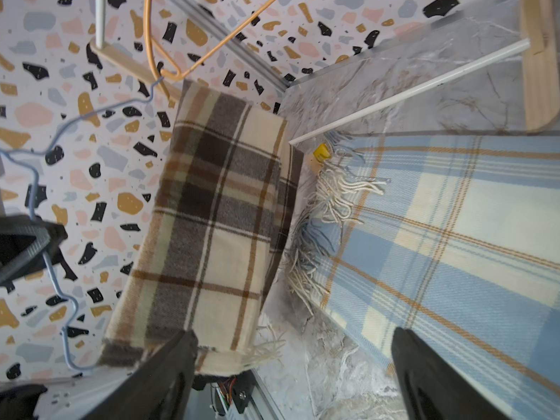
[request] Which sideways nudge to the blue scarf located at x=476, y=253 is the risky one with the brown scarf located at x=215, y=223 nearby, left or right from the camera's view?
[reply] left
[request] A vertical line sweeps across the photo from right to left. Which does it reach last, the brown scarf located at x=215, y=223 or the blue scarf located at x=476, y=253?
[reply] the brown scarf
